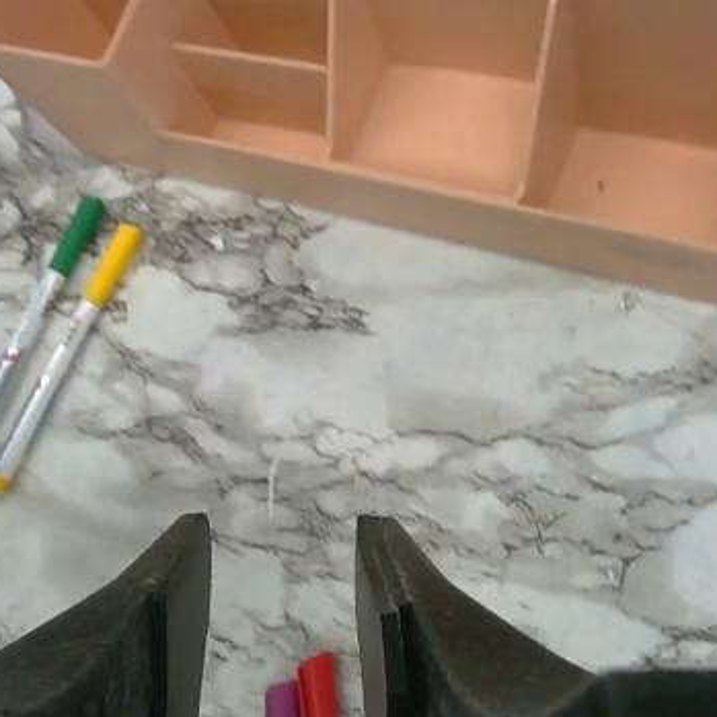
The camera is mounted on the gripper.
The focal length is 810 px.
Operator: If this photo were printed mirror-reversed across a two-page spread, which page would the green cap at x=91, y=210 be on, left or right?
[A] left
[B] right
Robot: B
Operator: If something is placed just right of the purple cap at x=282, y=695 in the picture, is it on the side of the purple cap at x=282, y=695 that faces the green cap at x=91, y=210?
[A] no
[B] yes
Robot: A
